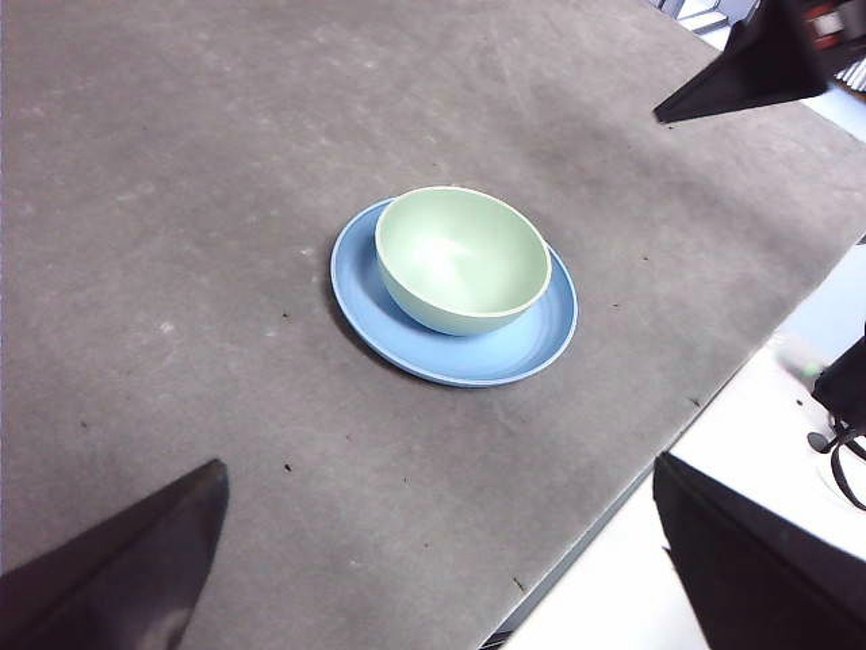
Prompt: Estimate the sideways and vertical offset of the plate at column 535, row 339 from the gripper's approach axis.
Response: 7.2 cm to the right, then 10.8 cm down.

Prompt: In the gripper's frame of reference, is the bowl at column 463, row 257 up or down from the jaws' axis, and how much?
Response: 5.7 cm down.

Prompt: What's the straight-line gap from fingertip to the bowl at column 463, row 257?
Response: Approx. 40.5 cm.

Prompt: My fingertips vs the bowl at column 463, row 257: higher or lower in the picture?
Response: Lower.

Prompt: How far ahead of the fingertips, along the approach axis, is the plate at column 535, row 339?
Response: Approx. 34.5 cm.

